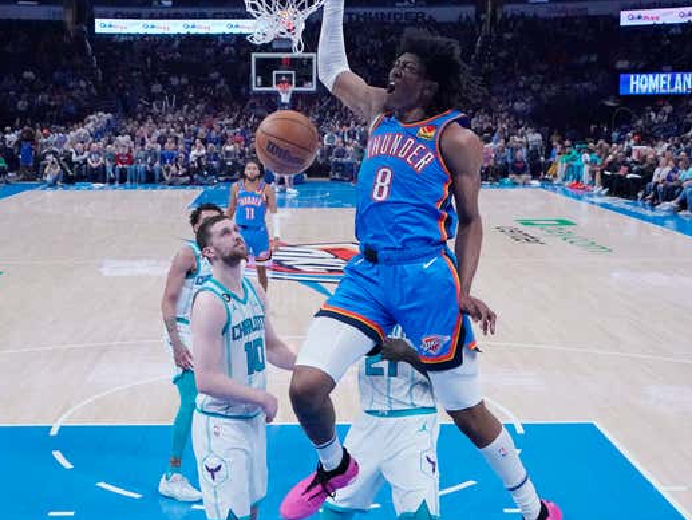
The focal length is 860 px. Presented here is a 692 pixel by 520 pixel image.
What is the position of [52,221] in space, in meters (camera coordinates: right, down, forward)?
(-5.20, -0.68, 15.23)

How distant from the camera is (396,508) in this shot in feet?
10.1

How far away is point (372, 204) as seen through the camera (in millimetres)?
3390

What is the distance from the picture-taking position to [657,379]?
6348mm

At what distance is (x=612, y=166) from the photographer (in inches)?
818

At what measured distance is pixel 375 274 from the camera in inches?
131

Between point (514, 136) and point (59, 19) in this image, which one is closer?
point (514, 136)

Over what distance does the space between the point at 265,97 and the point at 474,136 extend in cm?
2785

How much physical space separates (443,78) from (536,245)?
9.64 meters

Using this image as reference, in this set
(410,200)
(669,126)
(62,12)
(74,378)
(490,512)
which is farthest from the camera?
(62,12)

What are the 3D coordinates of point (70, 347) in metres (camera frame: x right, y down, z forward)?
(-2.28, 0.72, 7.09)

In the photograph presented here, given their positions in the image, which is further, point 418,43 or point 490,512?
point 490,512

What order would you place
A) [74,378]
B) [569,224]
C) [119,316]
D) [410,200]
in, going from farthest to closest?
[569,224], [119,316], [74,378], [410,200]

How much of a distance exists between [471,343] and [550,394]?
2.89 m

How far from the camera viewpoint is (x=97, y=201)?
1862 centimetres

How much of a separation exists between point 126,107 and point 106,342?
24.8 metres

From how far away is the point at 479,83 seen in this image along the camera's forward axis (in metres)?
3.79

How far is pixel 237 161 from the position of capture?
2385 cm

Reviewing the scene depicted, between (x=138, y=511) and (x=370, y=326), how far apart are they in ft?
5.67

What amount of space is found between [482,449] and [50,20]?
108 ft

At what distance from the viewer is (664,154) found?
19.2m

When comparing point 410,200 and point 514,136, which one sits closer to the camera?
point 410,200

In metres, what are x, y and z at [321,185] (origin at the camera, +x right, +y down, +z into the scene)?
(-0.64, -1.98, 23.02)
